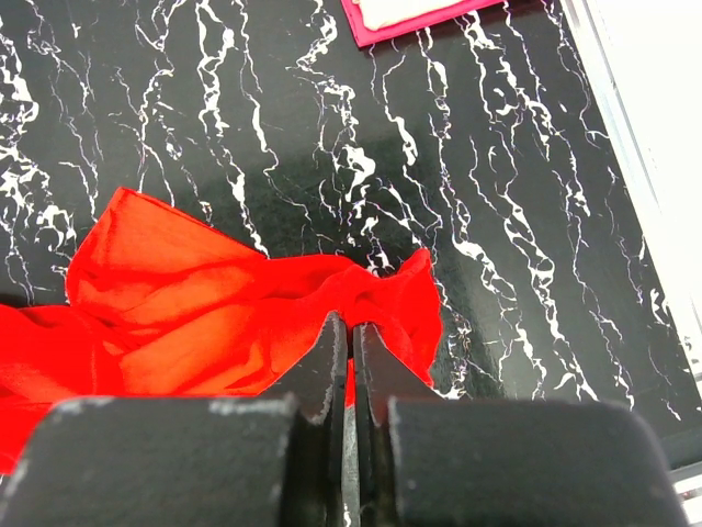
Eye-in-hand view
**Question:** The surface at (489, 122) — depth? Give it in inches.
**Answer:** ~17.5 inches

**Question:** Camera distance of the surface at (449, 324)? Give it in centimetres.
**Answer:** ~42.4 centimetres

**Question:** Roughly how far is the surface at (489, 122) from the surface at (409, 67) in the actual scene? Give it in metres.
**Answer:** ~0.101 metres

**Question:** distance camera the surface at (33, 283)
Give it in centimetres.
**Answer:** ~42.1 centimetres

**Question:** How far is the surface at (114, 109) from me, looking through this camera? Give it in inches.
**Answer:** ~17.3 inches

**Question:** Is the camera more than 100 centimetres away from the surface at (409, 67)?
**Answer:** Nope

